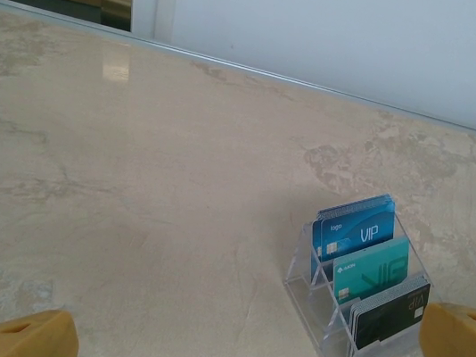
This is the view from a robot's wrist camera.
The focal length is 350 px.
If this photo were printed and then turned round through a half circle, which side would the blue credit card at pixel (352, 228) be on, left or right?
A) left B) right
A
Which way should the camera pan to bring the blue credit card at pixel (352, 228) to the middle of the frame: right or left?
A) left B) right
B
